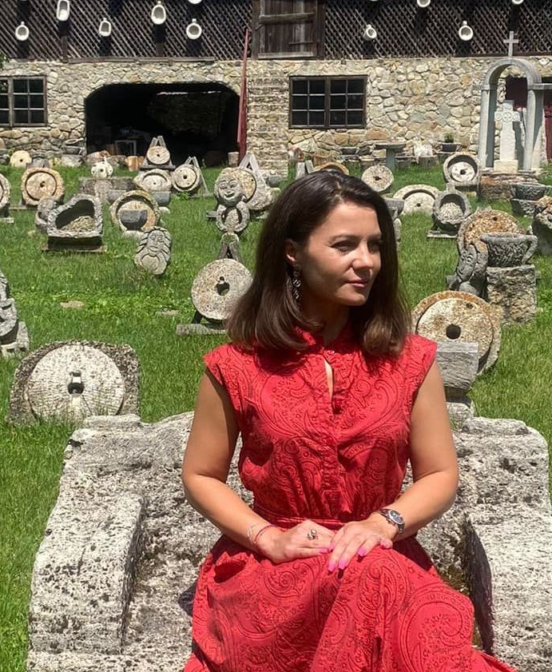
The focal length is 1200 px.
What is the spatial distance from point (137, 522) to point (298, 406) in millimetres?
754

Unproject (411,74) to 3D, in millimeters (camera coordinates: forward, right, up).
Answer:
(29734, 3281, 6342)

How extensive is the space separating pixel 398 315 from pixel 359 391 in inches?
9.2

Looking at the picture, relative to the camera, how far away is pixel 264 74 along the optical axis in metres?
29.8

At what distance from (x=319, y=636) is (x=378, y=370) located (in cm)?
70

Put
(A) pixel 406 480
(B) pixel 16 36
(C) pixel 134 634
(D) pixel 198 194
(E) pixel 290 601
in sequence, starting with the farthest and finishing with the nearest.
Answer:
(B) pixel 16 36 → (D) pixel 198 194 → (A) pixel 406 480 → (C) pixel 134 634 → (E) pixel 290 601

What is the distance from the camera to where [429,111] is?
29.8 m

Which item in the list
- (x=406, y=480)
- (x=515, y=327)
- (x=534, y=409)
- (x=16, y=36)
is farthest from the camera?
(x=16, y=36)

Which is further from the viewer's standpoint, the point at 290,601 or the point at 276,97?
the point at 276,97

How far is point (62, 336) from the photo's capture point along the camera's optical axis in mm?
10481

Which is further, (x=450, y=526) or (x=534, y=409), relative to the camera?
(x=534, y=409)

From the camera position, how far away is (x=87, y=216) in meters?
15.5

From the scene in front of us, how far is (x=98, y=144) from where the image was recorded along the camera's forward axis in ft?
101

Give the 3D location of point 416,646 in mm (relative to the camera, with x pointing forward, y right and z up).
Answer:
(2645, 310, -686)

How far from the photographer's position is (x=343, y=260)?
9.71 ft

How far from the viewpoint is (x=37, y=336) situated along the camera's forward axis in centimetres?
1053

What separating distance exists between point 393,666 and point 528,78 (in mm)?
20674

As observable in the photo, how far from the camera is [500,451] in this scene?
371 cm

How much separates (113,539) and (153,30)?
90.8ft

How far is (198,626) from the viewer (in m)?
3.05

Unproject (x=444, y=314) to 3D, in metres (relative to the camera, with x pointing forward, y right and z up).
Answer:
(9.06, 1.25, 0.16)

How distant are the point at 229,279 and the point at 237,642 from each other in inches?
311

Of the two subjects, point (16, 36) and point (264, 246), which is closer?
point (264, 246)
